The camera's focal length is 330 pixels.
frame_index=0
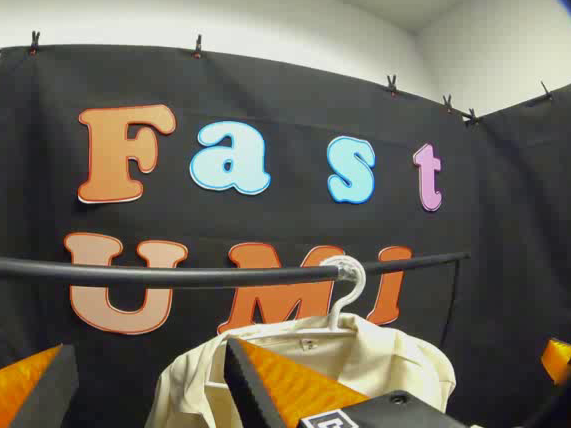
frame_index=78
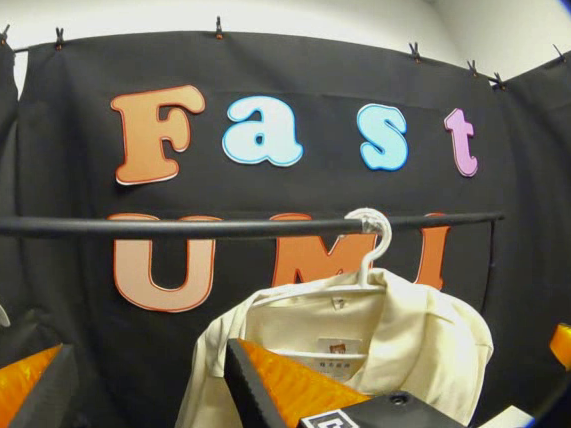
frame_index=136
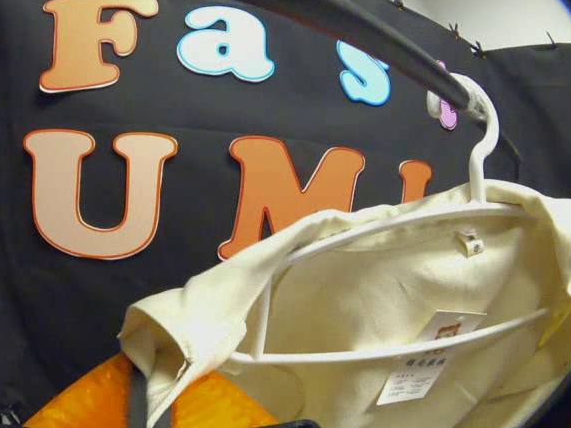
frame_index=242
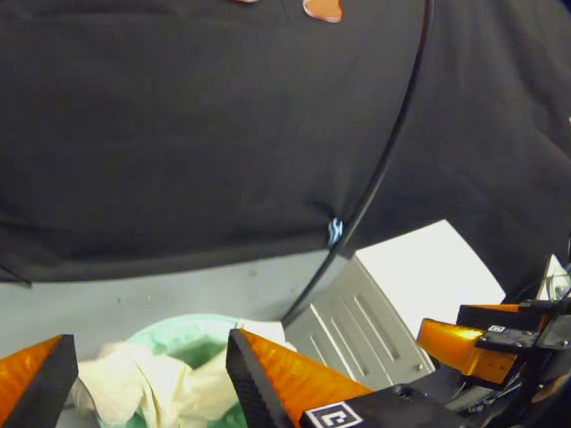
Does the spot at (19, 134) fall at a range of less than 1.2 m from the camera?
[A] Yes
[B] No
A
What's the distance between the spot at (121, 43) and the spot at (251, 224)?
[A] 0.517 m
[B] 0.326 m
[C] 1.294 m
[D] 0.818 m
D
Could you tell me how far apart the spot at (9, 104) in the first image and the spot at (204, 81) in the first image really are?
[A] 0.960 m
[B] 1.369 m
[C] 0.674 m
C
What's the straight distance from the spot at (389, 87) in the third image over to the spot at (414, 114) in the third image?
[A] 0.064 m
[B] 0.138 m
B
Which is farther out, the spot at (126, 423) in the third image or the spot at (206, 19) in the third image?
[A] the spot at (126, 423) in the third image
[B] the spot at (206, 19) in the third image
B
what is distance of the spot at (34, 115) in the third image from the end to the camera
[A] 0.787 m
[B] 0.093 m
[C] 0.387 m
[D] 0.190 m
A
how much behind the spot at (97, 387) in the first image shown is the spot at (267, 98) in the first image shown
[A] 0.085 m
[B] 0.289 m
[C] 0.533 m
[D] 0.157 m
B
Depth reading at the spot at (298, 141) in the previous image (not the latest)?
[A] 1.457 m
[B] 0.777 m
B
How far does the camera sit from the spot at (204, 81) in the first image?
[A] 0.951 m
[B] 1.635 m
A
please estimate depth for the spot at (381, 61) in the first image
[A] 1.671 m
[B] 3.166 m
A
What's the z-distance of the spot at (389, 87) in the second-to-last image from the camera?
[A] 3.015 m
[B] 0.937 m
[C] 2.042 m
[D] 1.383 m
B
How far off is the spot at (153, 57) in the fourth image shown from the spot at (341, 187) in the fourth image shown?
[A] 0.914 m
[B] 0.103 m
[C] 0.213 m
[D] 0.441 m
A
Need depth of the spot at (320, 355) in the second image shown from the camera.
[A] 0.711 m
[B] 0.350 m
B
